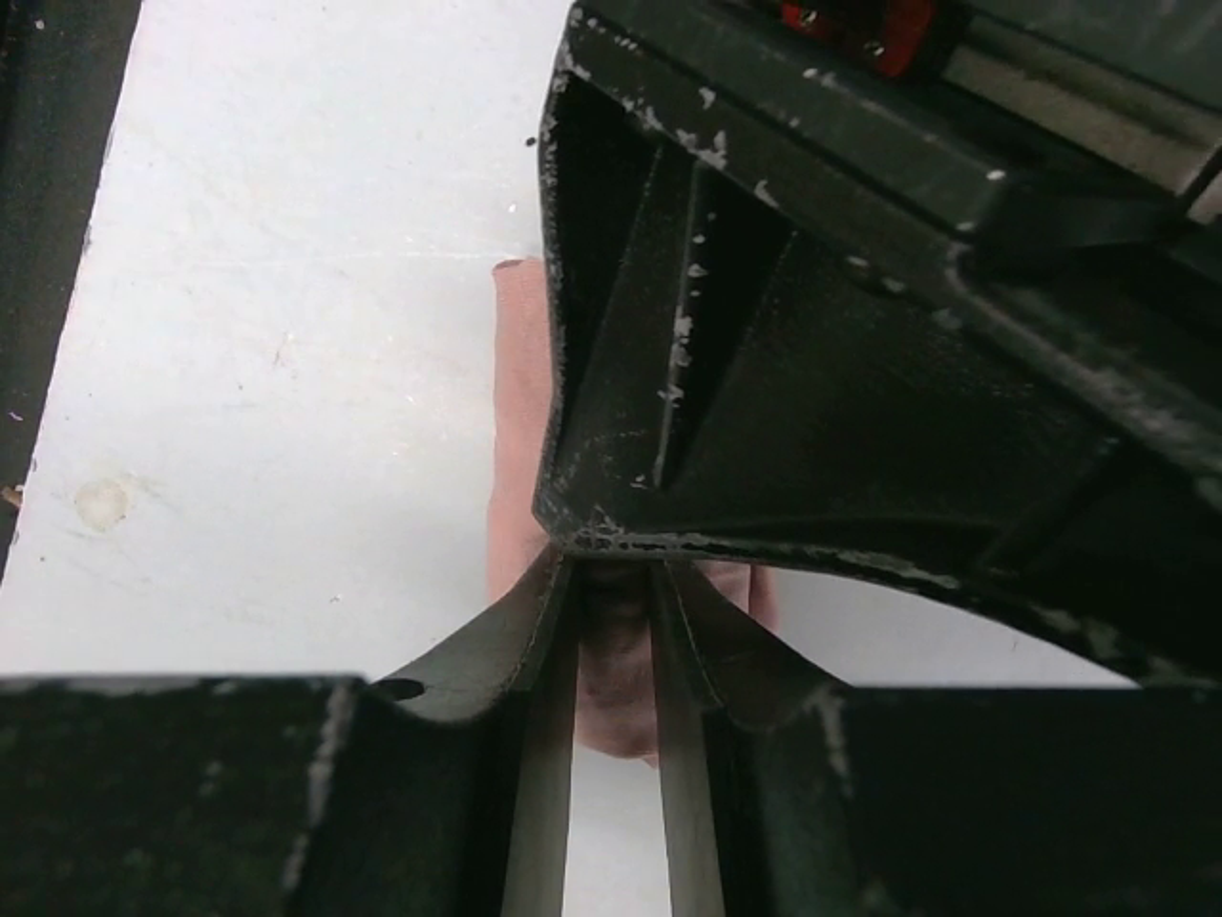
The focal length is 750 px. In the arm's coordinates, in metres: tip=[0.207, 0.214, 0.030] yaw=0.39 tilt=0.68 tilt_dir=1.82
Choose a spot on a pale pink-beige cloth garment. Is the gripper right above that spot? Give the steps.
Pale pink-beige cloth garment: at (617, 717)
Where the gripper would land: (613, 547)
Offset right in the image ≈ 0.000 m
Offset up in the image ≈ -0.032 m
Image right, in the arm's axes = (cos(yaw), sin(yaw)) = (cos(0.39), sin(0.39)) = (0.925, 0.380)
Image up, in the arm's axes = (-sin(yaw), cos(yaw)) = (-0.380, 0.925)
Move = offset right × image right + offset up × image up = 0.000 × (0.925, 0.380) + (-0.032) × (-0.380, 0.925) = (0.012, -0.030) m
New position = tip + move = (0.207, 0.214) + (0.012, -0.030) = (0.219, 0.184) m
Distance to move = √(0.012² + (-0.030)²) = 0.032 m
Lined up (within 0.02 m)? 0.032 ≥ 0.02, so no
